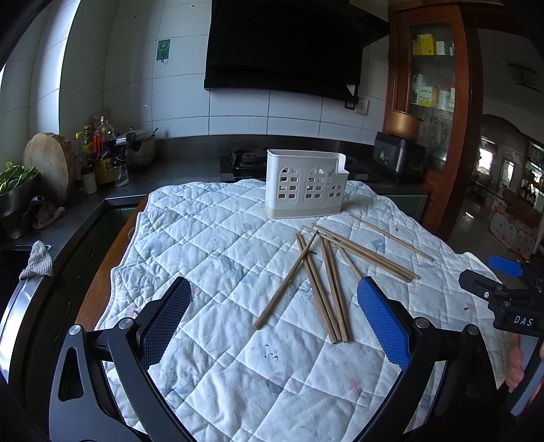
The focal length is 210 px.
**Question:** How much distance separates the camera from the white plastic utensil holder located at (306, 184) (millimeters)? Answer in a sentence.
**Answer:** Measured from the camera, the white plastic utensil holder located at (306, 184) is 447 millimeters away.

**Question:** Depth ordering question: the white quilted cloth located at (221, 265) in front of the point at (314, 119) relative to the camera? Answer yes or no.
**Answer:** yes

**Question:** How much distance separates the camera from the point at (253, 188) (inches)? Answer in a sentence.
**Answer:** The point at (253, 188) has a depth from the camera of 24.7 inches.

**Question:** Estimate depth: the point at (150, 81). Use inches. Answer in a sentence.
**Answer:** The range from the camera to the point at (150, 81) is 31.5 inches.

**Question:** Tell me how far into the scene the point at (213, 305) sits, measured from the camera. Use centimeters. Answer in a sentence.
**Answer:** The depth of the point at (213, 305) is 25.1 centimeters.

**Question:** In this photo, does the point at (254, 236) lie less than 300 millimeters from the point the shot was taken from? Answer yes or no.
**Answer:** no

